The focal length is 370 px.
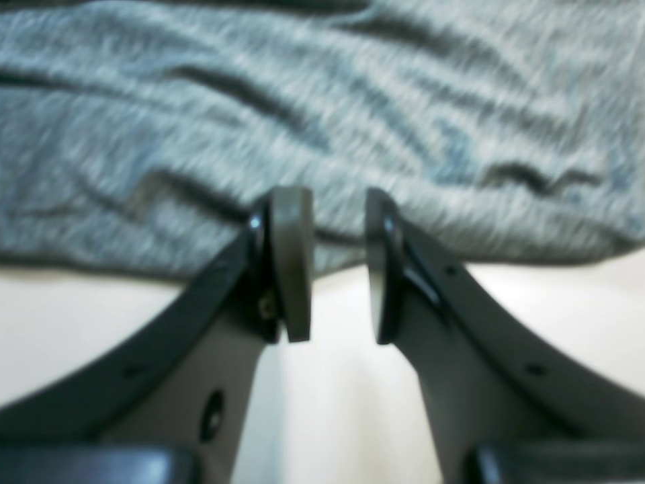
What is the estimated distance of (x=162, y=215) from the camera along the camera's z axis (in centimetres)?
17.7

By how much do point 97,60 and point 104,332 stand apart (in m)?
0.14

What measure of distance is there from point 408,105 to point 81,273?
189mm

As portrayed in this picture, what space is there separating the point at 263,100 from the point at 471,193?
0.390ft

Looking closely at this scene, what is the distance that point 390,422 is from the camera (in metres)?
0.17

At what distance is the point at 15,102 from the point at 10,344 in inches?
4.59

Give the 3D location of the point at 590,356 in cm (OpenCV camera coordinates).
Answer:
(12.6, 5.4, 16.6)

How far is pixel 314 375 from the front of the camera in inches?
6.77

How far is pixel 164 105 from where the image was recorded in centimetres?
19.3

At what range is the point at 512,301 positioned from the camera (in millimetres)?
174

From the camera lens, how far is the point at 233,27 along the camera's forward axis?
0.656 feet

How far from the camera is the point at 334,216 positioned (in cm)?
17.8

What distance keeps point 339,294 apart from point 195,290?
111 mm

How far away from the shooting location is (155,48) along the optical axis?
19.7 cm

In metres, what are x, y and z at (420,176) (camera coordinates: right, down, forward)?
(0.051, -0.034, 0.191)

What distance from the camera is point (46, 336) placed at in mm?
179

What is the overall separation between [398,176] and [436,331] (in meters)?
0.13

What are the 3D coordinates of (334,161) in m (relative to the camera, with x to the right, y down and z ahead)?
(0.007, -0.041, 0.187)
